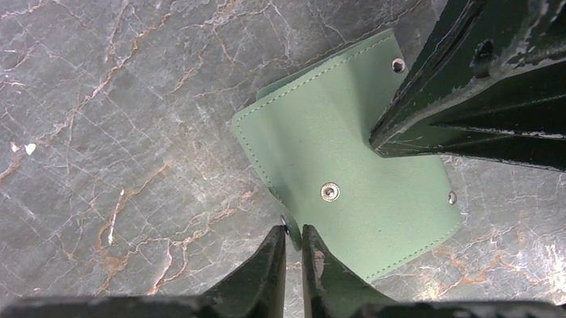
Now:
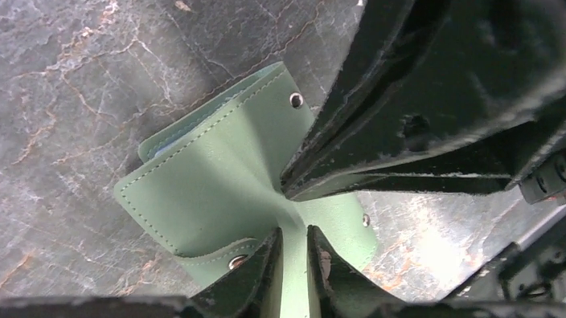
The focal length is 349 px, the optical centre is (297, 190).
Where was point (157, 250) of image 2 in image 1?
[256, 183]
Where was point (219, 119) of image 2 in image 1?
[324, 70]
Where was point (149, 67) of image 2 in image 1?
[277, 27]
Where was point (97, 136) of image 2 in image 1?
[229, 80]
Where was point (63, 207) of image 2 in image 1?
[195, 132]
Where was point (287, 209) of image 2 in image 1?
[370, 161]
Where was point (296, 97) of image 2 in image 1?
[398, 63]
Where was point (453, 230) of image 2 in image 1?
[561, 239]
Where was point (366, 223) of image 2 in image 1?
[451, 201]
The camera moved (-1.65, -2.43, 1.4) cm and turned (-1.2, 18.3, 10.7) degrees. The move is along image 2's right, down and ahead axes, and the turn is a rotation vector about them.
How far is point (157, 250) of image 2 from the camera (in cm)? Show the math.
Match in image 1: (256, 183)
Lens distortion: small
With the camera's turn undone = (256, 183) rotated by (1.2, -18.3, -10.7) degrees = (134, 194)
Shift in y = 194 - 250 = -56 px
Pixels from centre = 194 - 190 = 4 px
Depth = (focal length * move down - pixels from centre * move ahead) / shift = (349 * (-2.43) - 4 * 1.4) / (-56) = (-848.07 - 5.6) / (-56) = -853.67 / (-56) = 15.2 cm
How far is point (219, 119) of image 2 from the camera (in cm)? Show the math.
Match in image 1: (324, 70)
Lens distortion: small
With the camera's turn undone = (324, 70) rotated by (1.2, -18.3, -10.7) degrees = (186, 65)
Shift in y = 65 - 119 = -54 px
Pixels from centre = 65 - 190 = -125 px
Depth = (focal length * move down - pixels from centre * move ahead) / shift = (349 * (-2.43) - (-125) * 1.4) / (-54) = (-848.07 - (-175)) / (-54) = -673.07 / (-54) = 12.5 cm
